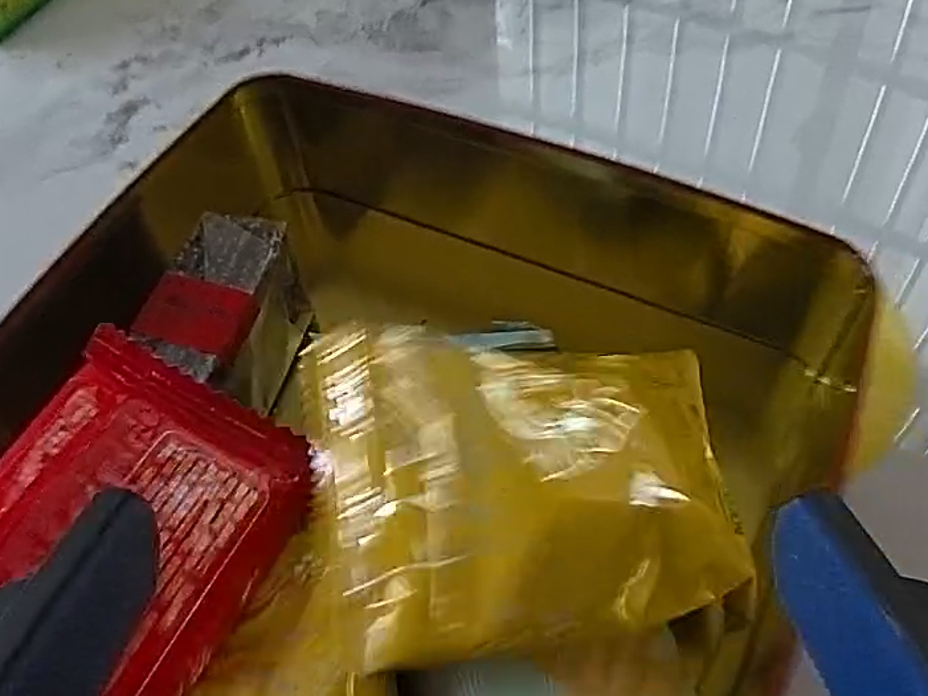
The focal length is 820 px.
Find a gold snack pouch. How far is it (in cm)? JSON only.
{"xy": [522, 496], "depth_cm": 14.0}
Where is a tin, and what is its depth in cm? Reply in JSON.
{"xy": [561, 192], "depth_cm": 19.9}
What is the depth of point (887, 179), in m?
0.25
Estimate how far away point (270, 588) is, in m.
0.14
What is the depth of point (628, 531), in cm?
13.9
